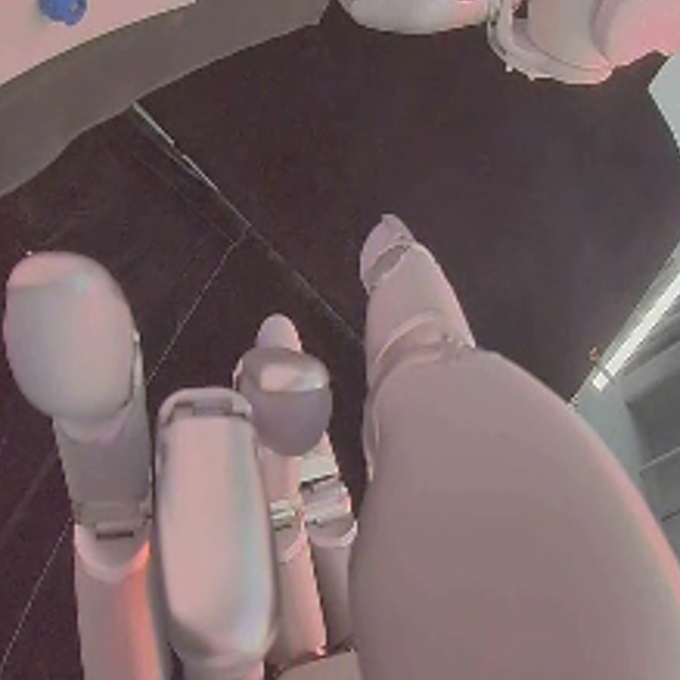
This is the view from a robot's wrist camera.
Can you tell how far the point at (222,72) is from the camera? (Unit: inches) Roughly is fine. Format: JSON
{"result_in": 33}
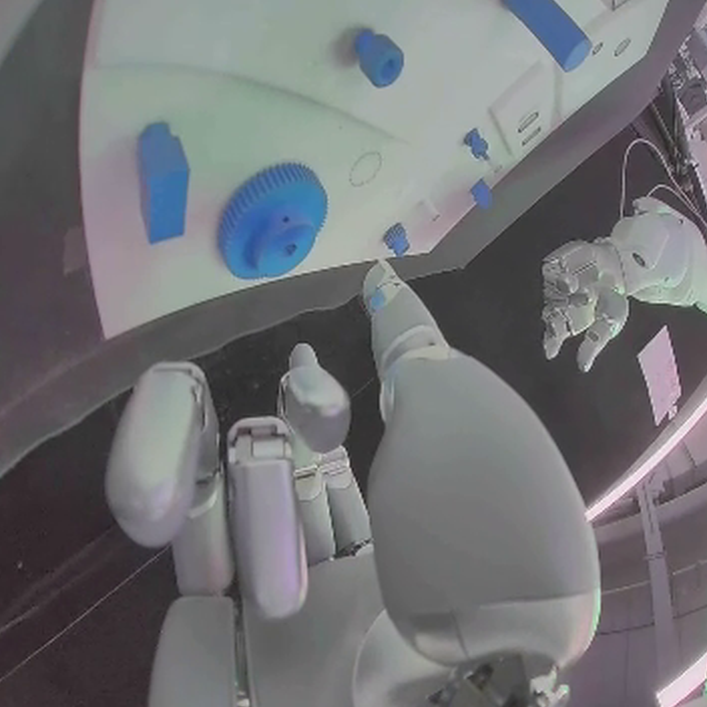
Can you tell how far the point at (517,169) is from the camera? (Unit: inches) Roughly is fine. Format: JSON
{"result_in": 12}
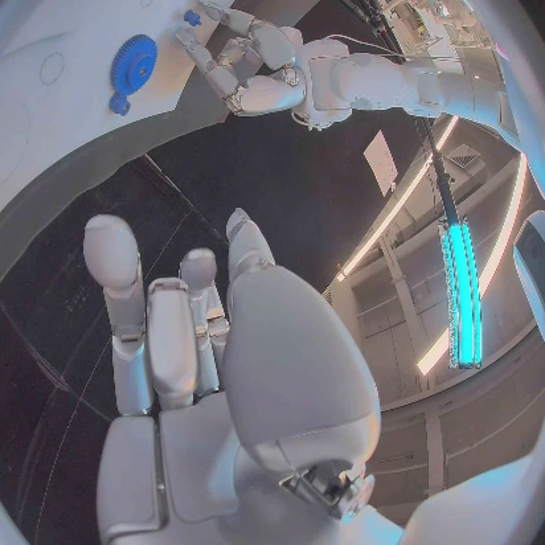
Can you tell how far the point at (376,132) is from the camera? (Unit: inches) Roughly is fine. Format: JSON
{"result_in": 37}
